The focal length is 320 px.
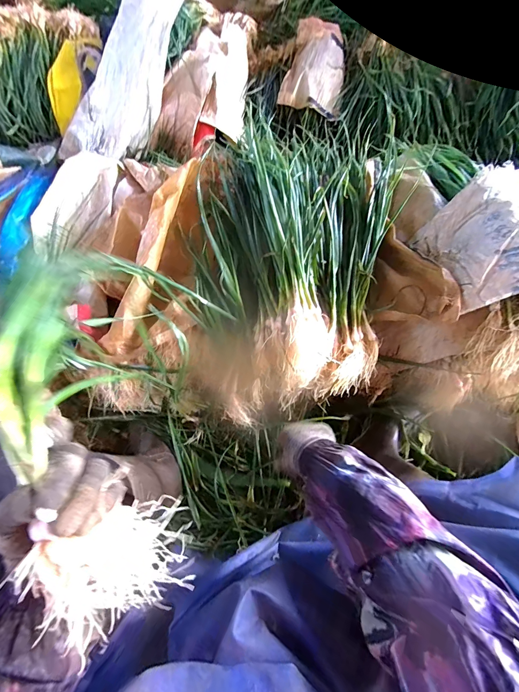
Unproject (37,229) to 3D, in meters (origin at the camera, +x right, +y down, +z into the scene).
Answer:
(-0.477, -0.250, 0.682)

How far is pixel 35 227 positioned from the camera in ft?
2.237

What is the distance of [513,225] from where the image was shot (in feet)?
1.921

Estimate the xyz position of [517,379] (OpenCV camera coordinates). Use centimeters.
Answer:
(48.5, 6.4, 59.9)

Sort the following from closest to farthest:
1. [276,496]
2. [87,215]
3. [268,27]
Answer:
1. [276,496]
2. [87,215]
3. [268,27]

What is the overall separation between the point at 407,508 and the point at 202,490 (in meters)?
0.484

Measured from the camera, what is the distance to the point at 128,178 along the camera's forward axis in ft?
2.656

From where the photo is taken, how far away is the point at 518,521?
0.335 meters

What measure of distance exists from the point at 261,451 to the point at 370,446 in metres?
0.235

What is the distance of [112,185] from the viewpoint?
786 mm

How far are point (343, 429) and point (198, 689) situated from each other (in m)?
0.560

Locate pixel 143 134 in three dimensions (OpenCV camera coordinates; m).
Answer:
(-0.369, -0.674, 1.014)

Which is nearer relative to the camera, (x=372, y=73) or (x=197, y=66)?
(x=197, y=66)

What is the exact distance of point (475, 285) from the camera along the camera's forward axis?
57.0cm

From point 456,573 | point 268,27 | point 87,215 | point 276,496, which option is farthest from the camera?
point 268,27

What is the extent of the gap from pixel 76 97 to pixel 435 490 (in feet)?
5.051

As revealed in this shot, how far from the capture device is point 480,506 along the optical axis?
38.4cm

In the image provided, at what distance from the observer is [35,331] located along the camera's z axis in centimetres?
28.0

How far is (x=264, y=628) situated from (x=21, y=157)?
122.7 centimetres

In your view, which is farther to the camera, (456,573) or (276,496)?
(276,496)

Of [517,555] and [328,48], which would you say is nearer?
[517,555]

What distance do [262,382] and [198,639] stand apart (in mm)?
360

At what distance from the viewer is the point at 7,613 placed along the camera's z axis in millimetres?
251
